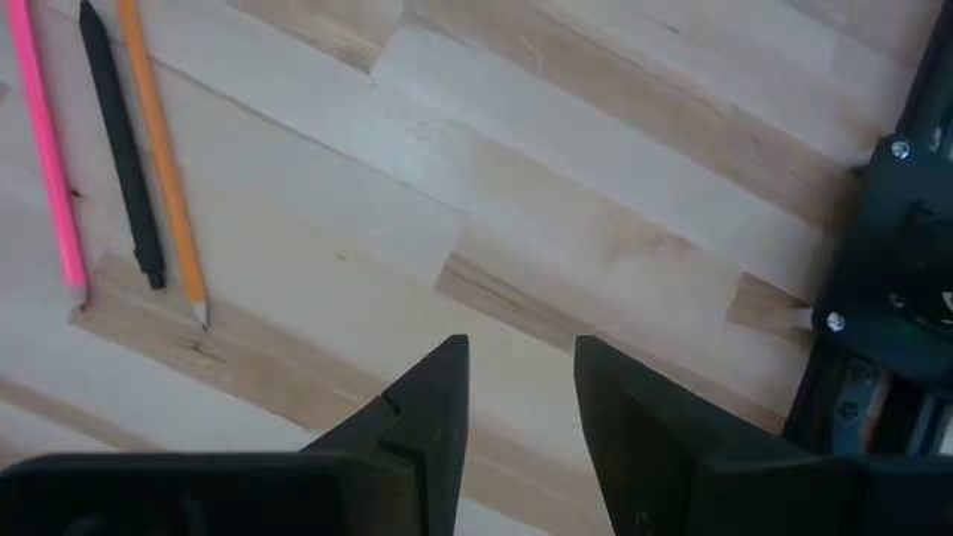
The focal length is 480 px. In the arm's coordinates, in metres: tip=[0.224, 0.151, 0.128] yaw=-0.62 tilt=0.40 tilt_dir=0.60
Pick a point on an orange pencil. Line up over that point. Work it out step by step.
Orange pencil: at (160, 166)
Going straight down, the gripper lands at: (457, 309)
Error right in the image ≈ -0.149 m
Error up in the image ≈ 0.072 m
Image right, in the arm's axes = (cos(yaw), sin(yaw)) = (cos(-0.62), sin(-0.62)) = (0.814, -0.581)
Image up, in the arm's axes = (-sin(yaw), cos(yaw)) = (0.581, 0.814)
Move = error right × image right + error up × image up = -0.149 × (0.814, -0.581) + 0.072 × (0.581, 0.814) = (-0.079, 0.145) m
New position = tip + move = (0.224, 0.151) + (-0.079, 0.145) = (0.145, 0.296) m
Distance to move = √((-0.079)² + 0.145²) = 0.165 m
Lined up already (within 0.02 m)? 0.165 ≥ 0.02, so no
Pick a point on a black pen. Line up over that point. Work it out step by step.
Black pen: at (119, 149)
Going straight down, the gripper lands at: (457, 309)
Error right in the image ≈ -0.167 m
Error up in the image ≈ 0.080 m
Image right, in the arm's axes = (cos(yaw), sin(yaw)) = (cos(-0.62), sin(-0.62)) = (0.814, -0.581)
Image up, in the arm's axes = (-sin(yaw), cos(yaw)) = (0.581, 0.814)
Move = error right × image right + error up × image up = -0.167 × (0.814, -0.581) + 0.080 × (0.581, 0.814) = (-0.089, 0.162) m
New position = tip + move = (0.224, 0.151) + (-0.089, 0.162) = (0.135, 0.313) m
Distance to move = √((-0.089)² + 0.162²) = 0.185 m
Lined up already (within 0.02 m)? 0.185 ≥ 0.02, so no
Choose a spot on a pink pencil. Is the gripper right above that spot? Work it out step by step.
Pink pencil: at (45, 149)
Going straight down, the gripper lands at: (457, 309)
Error right in the image ≈ -0.199 m
Error up in the image ≈ 0.078 m
Image right, in the arm's axes = (cos(yaw), sin(yaw)) = (cos(-0.62), sin(-0.62)) = (0.814, -0.581)
Image up, in the arm's axes = (-sin(yaw), cos(yaw)) = (0.581, 0.814)
Move = error right × image right + error up × image up = -0.199 × (0.814, -0.581) + 0.078 × (0.581, 0.814) = (-0.117, 0.179) m
New position = tip + move = (0.224, 0.151) + (-0.117, 0.179) = (0.107, 0.330) m
Distance to move = √((-0.117)² + 0.179²) = 0.214 m
Lined up (within 0.02 m)? 0.214 ≥ 0.02, so no
